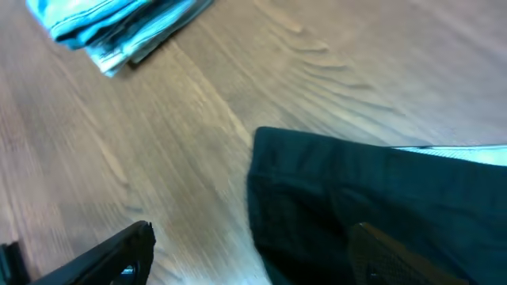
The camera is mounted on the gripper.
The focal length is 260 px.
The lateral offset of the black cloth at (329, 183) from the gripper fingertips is 7.2 cm to the right.
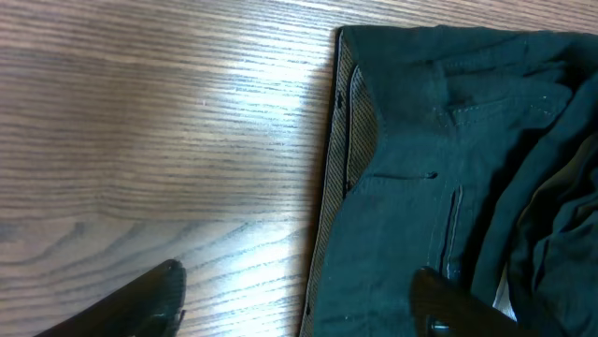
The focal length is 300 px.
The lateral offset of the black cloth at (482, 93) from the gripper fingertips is 9.8 cm to the right.
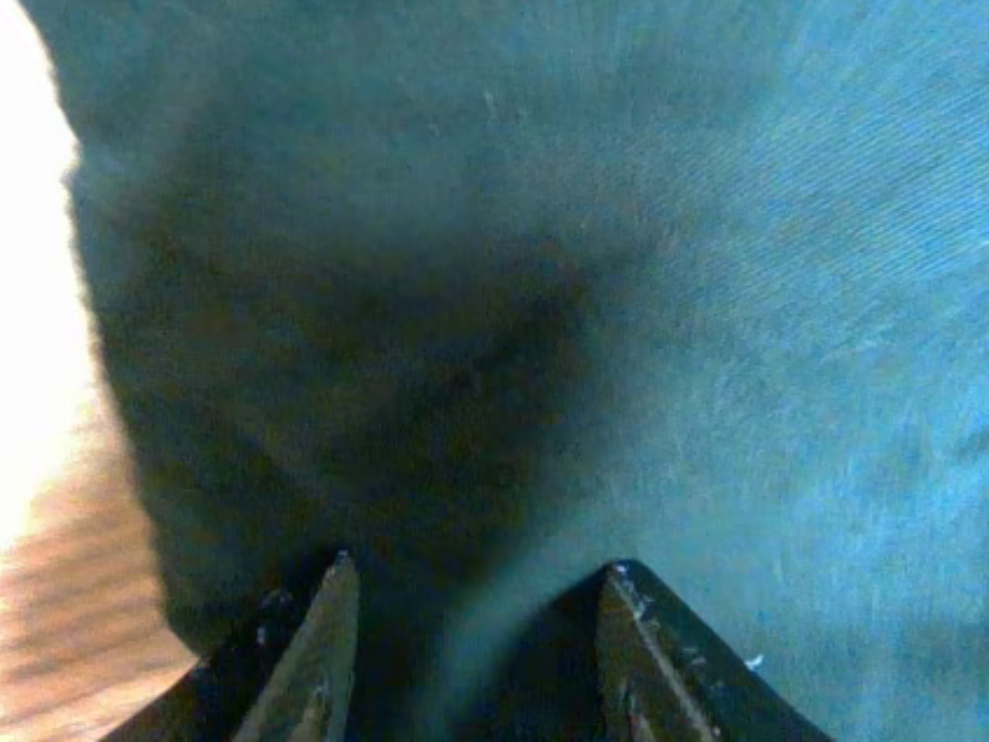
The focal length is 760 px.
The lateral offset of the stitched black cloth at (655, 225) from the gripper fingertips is 2.5 cm to the right.
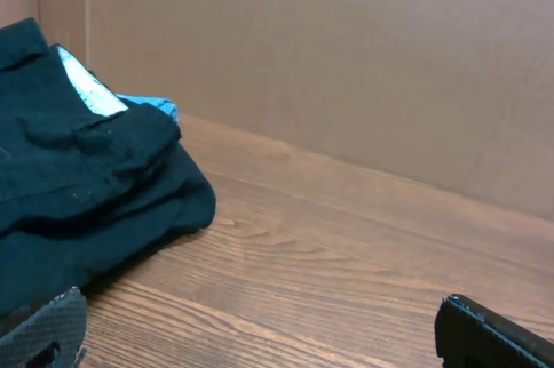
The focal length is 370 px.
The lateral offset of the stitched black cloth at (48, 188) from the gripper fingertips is 13.7 cm to the left.
